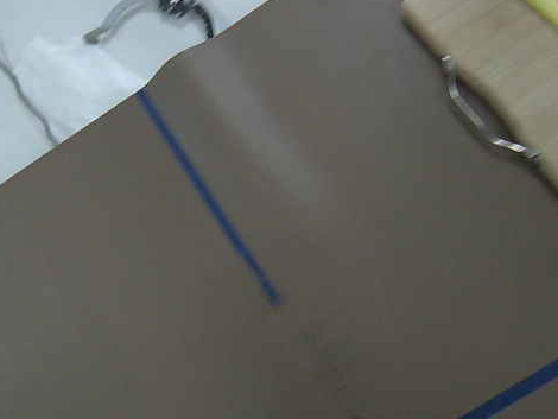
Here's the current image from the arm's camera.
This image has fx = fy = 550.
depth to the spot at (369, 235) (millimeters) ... 446
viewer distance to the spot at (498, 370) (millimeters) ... 401
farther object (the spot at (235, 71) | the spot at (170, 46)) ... spot at (170, 46)
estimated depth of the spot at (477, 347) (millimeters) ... 407
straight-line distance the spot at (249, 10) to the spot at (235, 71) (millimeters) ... 131
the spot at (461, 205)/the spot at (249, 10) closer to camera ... spot at (461, 205)
